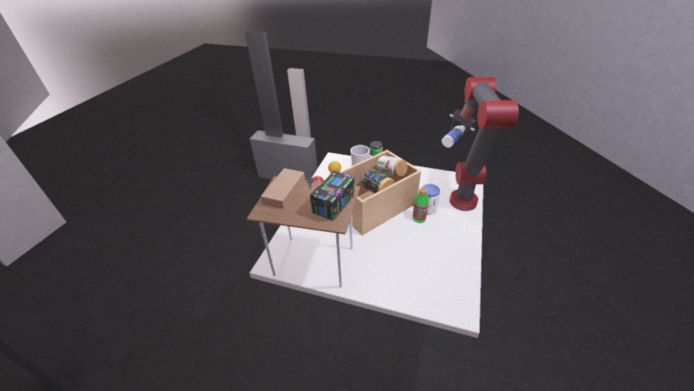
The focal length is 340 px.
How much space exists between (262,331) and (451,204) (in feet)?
4.285

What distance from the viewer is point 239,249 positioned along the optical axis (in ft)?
8.096

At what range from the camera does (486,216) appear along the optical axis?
2661 mm

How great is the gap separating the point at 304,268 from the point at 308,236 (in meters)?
0.157

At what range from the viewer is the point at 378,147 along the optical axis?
1.583 metres

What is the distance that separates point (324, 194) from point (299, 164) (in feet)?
6.475

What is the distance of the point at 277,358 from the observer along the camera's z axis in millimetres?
1853

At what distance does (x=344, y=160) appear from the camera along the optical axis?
1728 millimetres

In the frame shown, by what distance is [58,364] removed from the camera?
1864 mm

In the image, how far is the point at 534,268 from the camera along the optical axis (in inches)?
89.11

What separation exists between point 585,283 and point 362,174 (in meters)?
1.741

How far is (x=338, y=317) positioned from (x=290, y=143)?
4.701 ft

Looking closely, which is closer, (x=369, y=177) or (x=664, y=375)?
(x=369, y=177)

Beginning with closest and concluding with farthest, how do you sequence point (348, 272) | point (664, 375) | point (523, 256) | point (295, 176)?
point (295, 176) < point (348, 272) < point (664, 375) < point (523, 256)

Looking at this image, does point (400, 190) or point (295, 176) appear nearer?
point (295, 176)

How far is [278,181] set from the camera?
1.084 metres

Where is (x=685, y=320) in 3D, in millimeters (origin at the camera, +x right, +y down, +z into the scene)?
(1929, 714, 1955)

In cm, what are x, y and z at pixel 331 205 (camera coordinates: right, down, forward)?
(-4.2, 2.9, 94.5)

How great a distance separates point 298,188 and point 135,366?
5.081 ft

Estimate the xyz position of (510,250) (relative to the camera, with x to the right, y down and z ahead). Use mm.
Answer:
(1138, 381, 2391)

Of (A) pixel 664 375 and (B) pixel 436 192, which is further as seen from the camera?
(A) pixel 664 375

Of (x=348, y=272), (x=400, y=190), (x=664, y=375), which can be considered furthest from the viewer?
(x=664, y=375)

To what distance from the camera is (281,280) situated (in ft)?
3.847
